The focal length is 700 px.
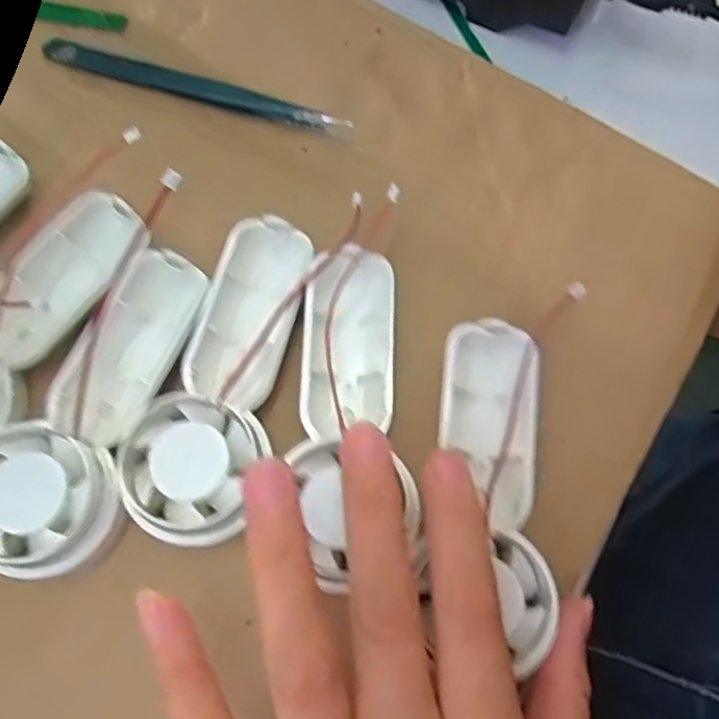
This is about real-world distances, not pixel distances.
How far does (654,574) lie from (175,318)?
24.5 centimetres

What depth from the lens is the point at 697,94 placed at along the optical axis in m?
0.289

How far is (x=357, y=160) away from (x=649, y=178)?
114 mm

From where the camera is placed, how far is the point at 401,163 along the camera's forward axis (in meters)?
0.272

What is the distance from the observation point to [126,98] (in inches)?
10.88

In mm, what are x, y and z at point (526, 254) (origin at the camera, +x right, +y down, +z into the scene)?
(63, -39, 262)

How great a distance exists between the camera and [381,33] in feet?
0.951

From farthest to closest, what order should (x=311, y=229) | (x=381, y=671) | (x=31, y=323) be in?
(x=311, y=229)
(x=31, y=323)
(x=381, y=671)

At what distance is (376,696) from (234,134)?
0.206m

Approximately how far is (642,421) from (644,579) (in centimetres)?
12.1

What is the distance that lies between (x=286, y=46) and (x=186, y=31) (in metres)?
0.042

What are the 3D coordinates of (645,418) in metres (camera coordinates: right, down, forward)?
(0.100, 0.021, 0.245)

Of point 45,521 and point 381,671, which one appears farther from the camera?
point 45,521

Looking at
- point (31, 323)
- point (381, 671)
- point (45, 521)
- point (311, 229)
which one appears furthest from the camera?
point (311, 229)

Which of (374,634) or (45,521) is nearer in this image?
(374,634)

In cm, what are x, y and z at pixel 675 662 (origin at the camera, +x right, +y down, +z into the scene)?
(12.4, 11.9, 27.5)

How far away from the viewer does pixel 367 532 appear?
187 millimetres

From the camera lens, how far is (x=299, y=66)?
287mm

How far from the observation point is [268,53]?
288mm

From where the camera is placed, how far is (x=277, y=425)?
236 mm

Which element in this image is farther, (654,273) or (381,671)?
(654,273)

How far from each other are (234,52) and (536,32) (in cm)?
12.4

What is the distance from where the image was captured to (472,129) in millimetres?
276
